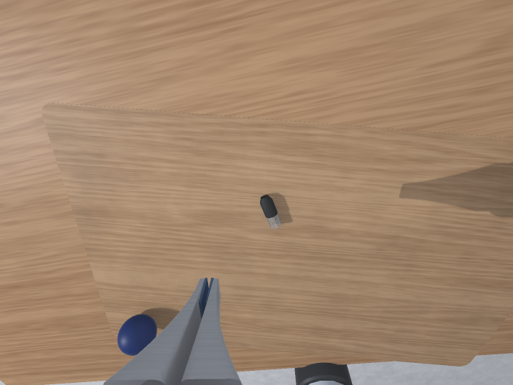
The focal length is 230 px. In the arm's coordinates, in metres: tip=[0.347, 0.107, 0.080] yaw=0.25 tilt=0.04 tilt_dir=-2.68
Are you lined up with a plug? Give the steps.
Plug: at (270, 211)
Spot straight below the gripper: (235, 194)
Gap right in the picture: about 0.037 m
Gap up in the picture: about -0.014 m
Picture right, in the arm's axes = (cos(yaw), sin(yaw)) = (cos(0.25), sin(0.25)) = (0.969, 0.247)
Picture up, in the arm's axes = (-sin(yaw), cos(yaw)) = (-0.247, 0.969)
Move = gap right * picture right + gap up * picture up = 0.037 * (0.969, 0.247) + (-0.014) * (-0.247, 0.969) = (0.039, -0.004) m
Target = tip + move = (0.347, 0.107) + (0.039, -0.004) = (0.386, 0.103) m
Length of the move = sqrt(0.039^2 + (-0.004)^2) = 0.039 m
Lined up (within 0.02 m)? 0.039 >= 0.02, so no
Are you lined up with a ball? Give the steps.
Ball: at (136, 334)
Spot straight below the gripper: (235, 194)
Gap right in the picture: about -0.133 m
Gap up in the picture: about -0.183 m
Picture right, in the arm's axes = (cos(yaw), sin(yaw)) = (cos(0.25), sin(0.25)) = (0.969, 0.247)
Picture up, in the arm's axes = (-sin(yaw), cos(yaw)) = (-0.247, 0.969)
Move = gap right * picture right + gap up * picture up = -0.133 * (0.969, 0.247) + (-0.183) * (-0.247, 0.969) = (-0.084, -0.210) m
Target = tip + move = (0.347, 0.107) + (-0.084, -0.210) = (0.263, -0.103) m
Length of the move = sqrt((-0.084)^2 + (-0.210)^2) = 0.226 m
Lined up (within 0.02 m)? 0.226 >= 0.02, so no
